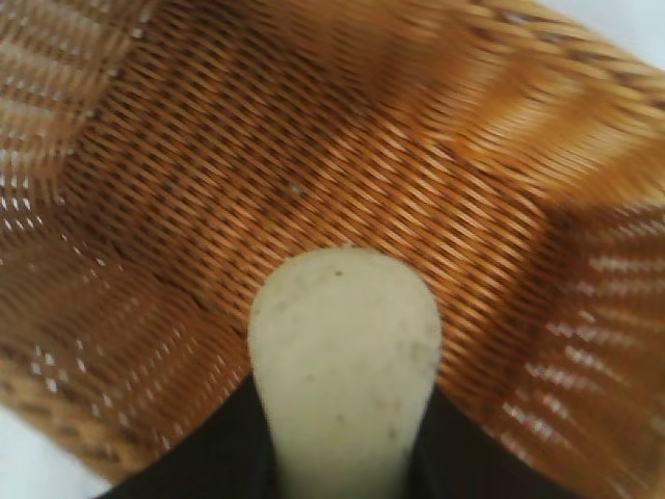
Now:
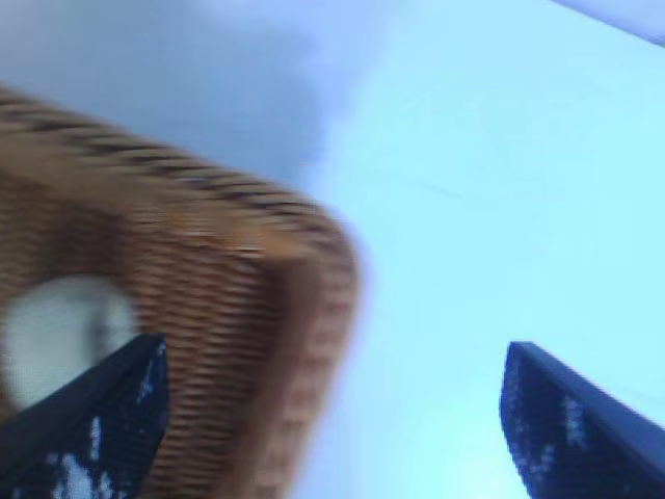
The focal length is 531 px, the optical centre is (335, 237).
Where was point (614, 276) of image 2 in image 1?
out of view
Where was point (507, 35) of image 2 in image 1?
out of view
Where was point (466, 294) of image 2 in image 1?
out of view
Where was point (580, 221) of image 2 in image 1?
out of view
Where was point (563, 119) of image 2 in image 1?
out of view
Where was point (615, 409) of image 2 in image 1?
on the gripper
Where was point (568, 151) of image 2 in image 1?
out of view
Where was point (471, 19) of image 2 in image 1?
out of view
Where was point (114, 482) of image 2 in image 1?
on the gripper
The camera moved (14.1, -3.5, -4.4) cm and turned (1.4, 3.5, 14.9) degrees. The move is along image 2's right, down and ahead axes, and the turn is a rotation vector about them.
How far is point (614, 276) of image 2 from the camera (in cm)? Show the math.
In image 1: out of view, so can't triangulate
Depth by eye ≈ 26.6 cm
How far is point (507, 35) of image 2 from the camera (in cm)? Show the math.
In image 1: out of view, so can't triangulate
Depth by eye ≈ 27.2 cm
